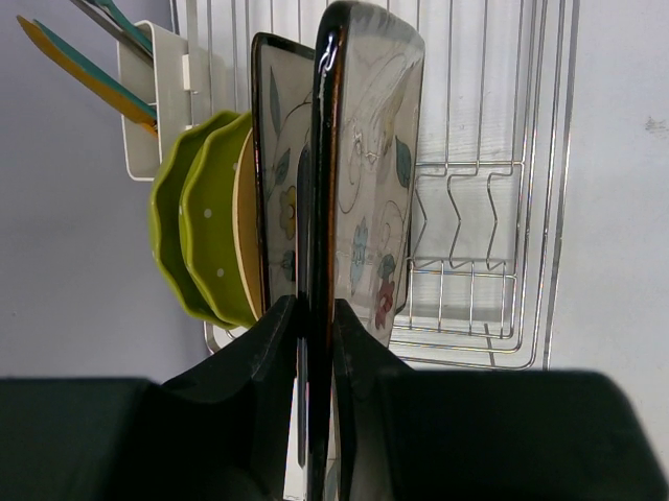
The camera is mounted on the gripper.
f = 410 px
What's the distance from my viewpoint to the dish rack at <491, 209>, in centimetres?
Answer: The camera is 41 centimetres from the dish rack at <491, 209>.
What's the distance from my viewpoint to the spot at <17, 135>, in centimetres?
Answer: The camera is 33 centimetres from the spot at <17, 135>.
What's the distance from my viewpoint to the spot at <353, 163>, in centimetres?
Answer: The camera is 17 centimetres from the spot at <353, 163>.
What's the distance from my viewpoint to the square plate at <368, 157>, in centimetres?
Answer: The camera is 18 centimetres from the square plate at <368, 157>.
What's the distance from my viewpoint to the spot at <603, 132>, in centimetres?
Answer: The camera is 37 centimetres from the spot at <603, 132>.
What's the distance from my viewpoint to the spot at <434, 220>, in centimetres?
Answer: The camera is 43 centimetres from the spot at <434, 220>.
